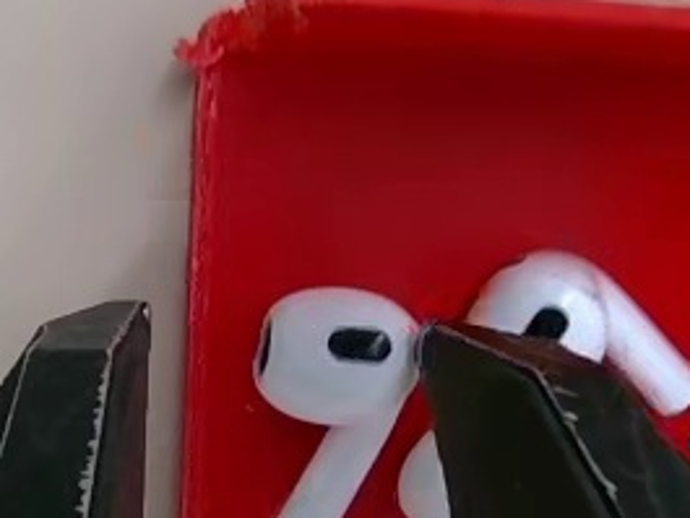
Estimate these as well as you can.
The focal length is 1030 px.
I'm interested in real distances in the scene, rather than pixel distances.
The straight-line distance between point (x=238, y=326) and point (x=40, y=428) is 4.2 cm.
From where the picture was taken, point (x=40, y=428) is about 7.4 cm away.
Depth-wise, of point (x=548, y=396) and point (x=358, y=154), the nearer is point (x=548, y=396).
